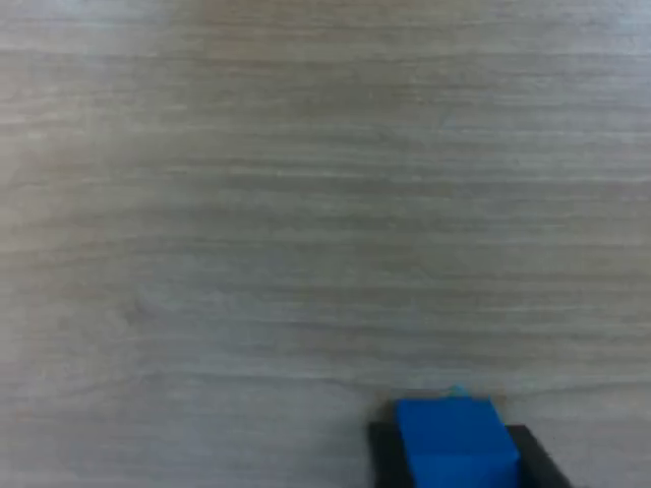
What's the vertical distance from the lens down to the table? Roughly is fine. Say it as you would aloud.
Fifteen centimetres.

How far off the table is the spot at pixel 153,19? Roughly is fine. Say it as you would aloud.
Zero centimetres.

